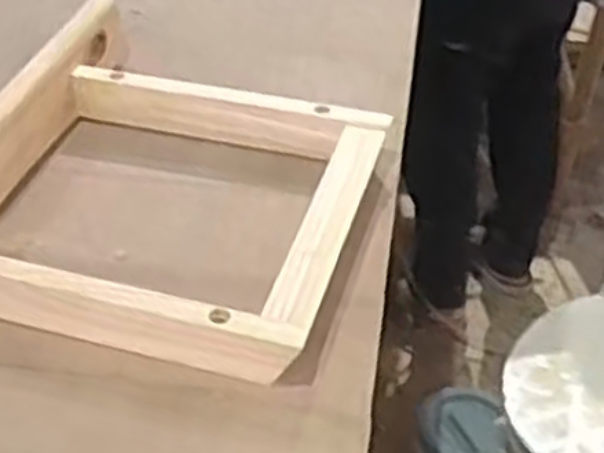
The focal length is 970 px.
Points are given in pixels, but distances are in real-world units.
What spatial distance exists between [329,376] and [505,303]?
1711 mm

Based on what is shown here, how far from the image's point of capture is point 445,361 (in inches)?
85.69

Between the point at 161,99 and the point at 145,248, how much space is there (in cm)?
19.6

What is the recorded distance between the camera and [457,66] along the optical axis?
1.758 metres

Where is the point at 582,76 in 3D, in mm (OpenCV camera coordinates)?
(647, -347, 2409)

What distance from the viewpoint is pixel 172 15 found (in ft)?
3.590

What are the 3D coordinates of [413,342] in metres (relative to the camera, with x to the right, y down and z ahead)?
(0.240, 0.256, 2.164)

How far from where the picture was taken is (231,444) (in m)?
0.636

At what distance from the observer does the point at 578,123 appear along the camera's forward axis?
250.1 cm

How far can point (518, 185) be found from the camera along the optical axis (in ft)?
7.195

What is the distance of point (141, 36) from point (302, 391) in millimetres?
546

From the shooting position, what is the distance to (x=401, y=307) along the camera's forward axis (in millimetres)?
2187

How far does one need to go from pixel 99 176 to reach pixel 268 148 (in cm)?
16.0

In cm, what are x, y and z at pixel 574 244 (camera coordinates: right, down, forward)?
(66.3, 4.9, 250.9)

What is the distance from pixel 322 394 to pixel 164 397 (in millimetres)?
109

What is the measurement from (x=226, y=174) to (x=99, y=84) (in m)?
0.148

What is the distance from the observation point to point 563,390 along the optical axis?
3.455 ft

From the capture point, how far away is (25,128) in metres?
0.837
